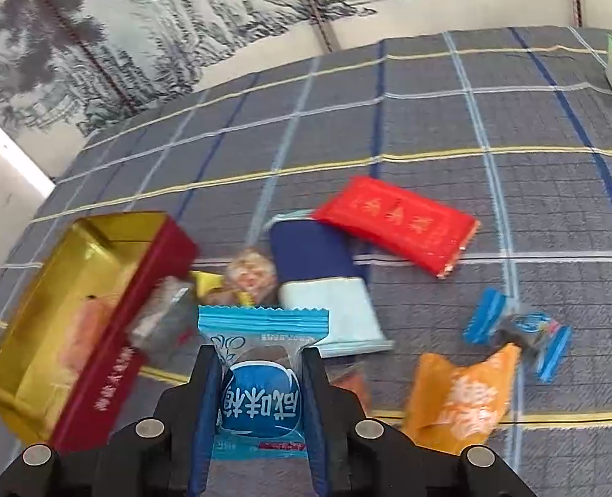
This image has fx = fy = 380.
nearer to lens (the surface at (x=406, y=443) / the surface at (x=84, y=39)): The surface at (x=406, y=443)
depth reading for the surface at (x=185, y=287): 265 millimetres
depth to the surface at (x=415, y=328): 222 millimetres
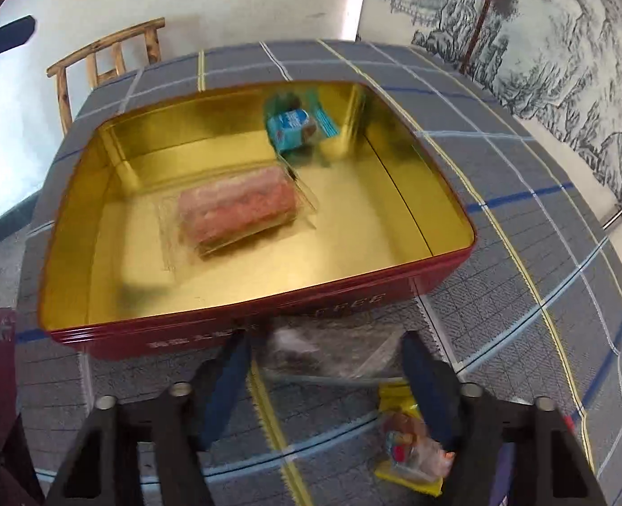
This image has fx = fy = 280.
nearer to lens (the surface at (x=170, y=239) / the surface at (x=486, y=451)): The surface at (x=486, y=451)
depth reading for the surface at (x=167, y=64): 332 millimetres
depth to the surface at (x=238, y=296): 154 millimetres
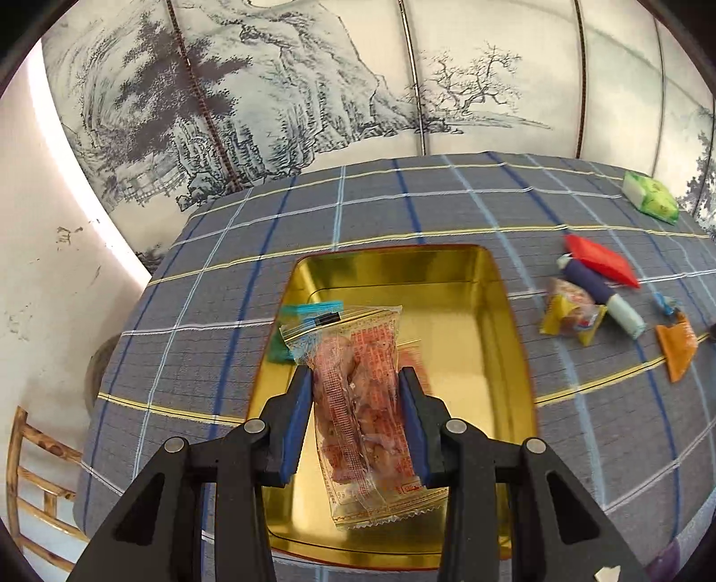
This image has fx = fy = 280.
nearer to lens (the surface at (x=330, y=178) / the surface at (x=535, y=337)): The surface at (x=535, y=337)
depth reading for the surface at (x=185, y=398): 227 millimetres
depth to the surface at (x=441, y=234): 315 millimetres
